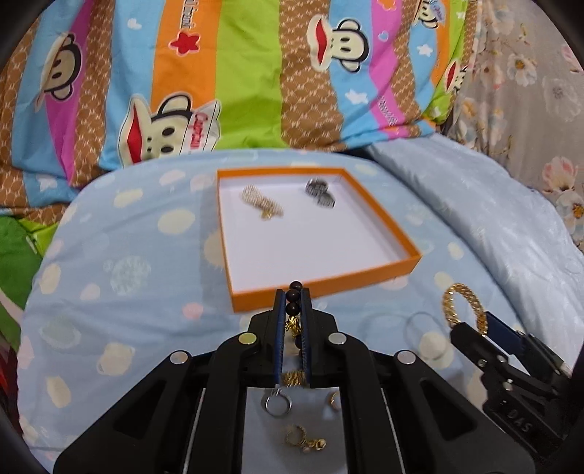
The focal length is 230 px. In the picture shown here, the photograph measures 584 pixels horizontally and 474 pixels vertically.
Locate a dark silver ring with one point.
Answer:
(319,191)

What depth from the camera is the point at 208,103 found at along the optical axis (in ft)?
1.198

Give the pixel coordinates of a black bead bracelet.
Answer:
(293, 305)

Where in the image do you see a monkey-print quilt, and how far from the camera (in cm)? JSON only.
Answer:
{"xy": [219, 73], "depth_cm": 35.4}

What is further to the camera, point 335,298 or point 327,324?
point 335,298

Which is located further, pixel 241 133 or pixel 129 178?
pixel 241 133

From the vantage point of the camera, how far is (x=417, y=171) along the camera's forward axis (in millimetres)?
404

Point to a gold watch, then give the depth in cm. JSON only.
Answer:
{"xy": [292, 379], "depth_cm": 14.8}

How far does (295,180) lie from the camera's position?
1.126 feet

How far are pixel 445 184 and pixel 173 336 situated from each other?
52.1 centimetres

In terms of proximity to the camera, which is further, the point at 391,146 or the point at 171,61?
the point at 391,146

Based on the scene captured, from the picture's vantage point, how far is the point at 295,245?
253mm

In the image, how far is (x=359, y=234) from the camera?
0.284 meters

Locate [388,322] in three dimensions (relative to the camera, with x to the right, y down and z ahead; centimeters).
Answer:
(9.4, 8.4, 19.3)

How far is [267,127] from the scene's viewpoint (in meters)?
0.428

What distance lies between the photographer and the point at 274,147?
425mm

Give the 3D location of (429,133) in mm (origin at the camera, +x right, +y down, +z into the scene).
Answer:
(527, -396, 680)

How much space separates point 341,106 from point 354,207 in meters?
0.303

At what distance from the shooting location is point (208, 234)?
0.806 feet

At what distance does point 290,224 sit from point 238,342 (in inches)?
8.33

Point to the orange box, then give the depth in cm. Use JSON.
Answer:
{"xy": [321, 288], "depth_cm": 19.3}

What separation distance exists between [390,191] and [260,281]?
305 mm
